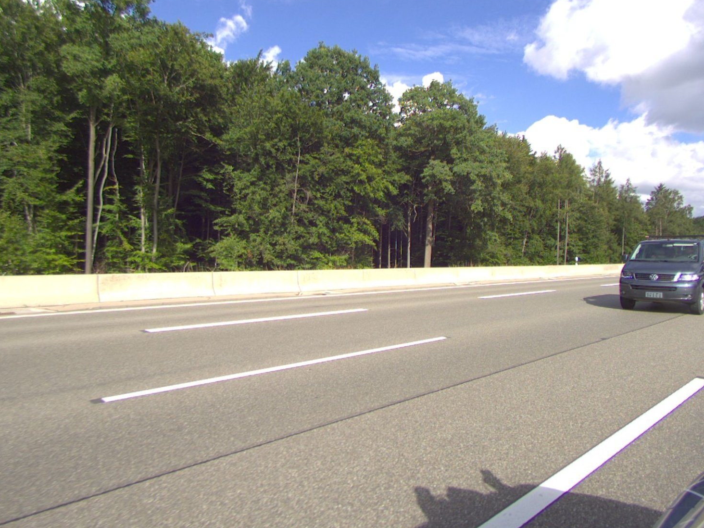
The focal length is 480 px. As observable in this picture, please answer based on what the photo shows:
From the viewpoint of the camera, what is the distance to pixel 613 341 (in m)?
8.68

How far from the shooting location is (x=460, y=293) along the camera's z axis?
18549 mm

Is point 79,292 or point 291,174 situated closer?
point 79,292

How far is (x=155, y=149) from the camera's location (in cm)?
4605

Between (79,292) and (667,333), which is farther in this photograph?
(79,292)

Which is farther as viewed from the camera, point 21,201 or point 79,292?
point 21,201

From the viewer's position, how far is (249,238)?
150 ft

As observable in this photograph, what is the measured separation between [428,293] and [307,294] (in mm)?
4684

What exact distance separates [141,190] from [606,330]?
147 feet

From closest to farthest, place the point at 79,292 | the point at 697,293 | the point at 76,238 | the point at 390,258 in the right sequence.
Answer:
the point at 79,292 < the point at 697,293 < the point at 76,238 < the point at 390,258

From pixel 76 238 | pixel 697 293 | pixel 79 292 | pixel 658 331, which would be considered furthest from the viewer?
pixel 76 238

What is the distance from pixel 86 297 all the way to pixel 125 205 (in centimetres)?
4491

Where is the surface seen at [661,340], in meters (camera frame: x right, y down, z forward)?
(5.38, 1.28, 8.81)

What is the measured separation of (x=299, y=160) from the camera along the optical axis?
4696 centimetres

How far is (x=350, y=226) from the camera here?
49.4m

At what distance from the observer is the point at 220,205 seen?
182ft

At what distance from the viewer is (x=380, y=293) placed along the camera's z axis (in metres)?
17.9

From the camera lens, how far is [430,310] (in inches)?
496

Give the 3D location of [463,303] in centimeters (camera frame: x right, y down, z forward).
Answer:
(329, 113, 1452)

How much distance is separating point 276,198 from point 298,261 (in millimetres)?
6575

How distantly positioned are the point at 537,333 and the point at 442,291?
32.2 feet

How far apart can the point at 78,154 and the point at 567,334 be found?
53.8 metres

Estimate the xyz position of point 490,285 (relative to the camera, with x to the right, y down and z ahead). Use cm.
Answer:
(650, 96, 2319)
